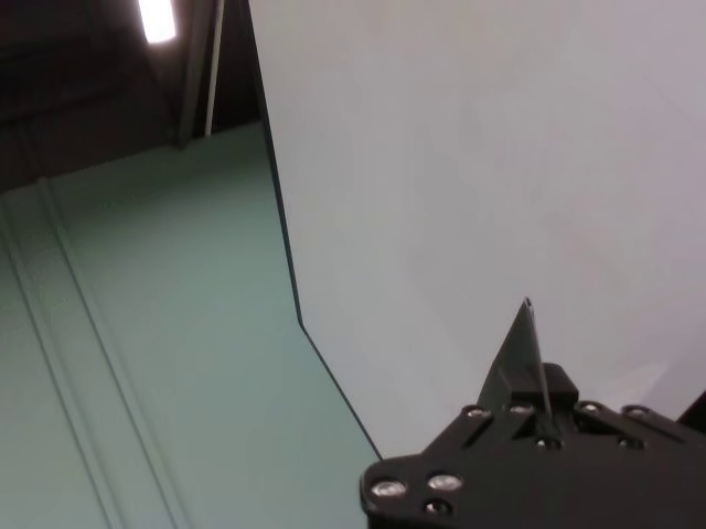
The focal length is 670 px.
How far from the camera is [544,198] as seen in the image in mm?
246

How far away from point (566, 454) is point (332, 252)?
47.2 cm

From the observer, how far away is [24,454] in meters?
1.285

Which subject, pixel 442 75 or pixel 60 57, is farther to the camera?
pixel 60 57

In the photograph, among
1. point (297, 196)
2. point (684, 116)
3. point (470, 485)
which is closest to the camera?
point (470, 485)

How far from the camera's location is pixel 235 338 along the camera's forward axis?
4.817ft

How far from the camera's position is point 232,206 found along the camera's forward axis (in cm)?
173.7

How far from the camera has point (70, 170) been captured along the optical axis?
1860 millimetres

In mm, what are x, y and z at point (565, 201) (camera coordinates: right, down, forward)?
(71, -26, 236)

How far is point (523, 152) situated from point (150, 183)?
1672 millimetres

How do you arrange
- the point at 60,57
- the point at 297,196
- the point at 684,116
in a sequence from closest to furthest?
the point at 684,116, the point at 297,196, the point at 60,57

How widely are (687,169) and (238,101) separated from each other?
6.807 feet

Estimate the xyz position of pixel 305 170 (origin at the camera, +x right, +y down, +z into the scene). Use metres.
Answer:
(-0.048, -0.085, 0.551)

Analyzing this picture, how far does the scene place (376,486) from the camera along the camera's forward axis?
0.107 meters

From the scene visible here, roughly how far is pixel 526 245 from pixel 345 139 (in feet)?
0.614

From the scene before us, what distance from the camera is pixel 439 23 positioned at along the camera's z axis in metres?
0.264

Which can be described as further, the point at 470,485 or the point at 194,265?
the point at 194,265

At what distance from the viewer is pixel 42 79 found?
1909 mm

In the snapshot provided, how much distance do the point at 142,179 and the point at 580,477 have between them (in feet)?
5.979

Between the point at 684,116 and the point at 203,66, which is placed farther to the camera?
the point at 203,66

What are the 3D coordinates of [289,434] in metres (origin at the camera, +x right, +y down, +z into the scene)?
(-0.146, 0.319, 1.324)

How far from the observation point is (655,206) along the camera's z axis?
199 millimetres

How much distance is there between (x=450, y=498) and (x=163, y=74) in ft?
6.759
